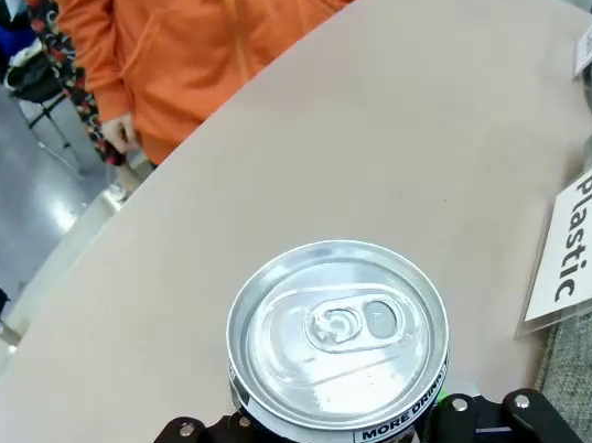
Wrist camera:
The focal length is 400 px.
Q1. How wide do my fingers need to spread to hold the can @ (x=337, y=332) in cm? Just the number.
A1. 6.0

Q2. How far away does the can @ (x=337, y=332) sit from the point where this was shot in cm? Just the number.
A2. 10.5

